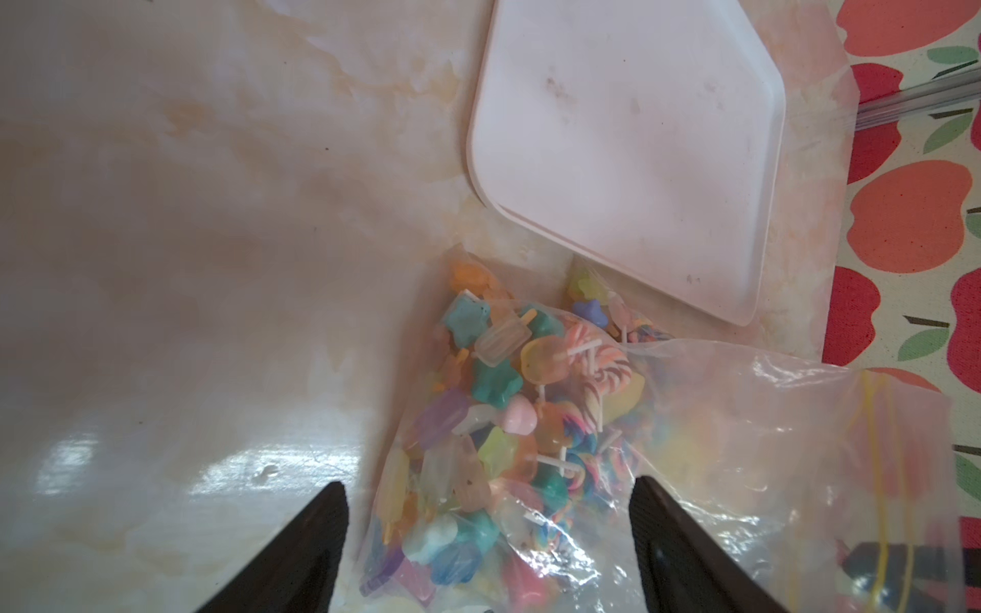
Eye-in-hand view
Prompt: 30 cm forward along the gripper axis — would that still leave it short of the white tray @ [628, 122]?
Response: No

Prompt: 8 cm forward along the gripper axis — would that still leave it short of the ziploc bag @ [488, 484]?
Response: No

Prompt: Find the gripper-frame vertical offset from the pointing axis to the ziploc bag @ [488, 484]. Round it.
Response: Down by 4 cm

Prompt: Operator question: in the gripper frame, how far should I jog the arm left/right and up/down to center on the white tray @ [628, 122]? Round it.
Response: Right by 11 cm, up by 8 cm

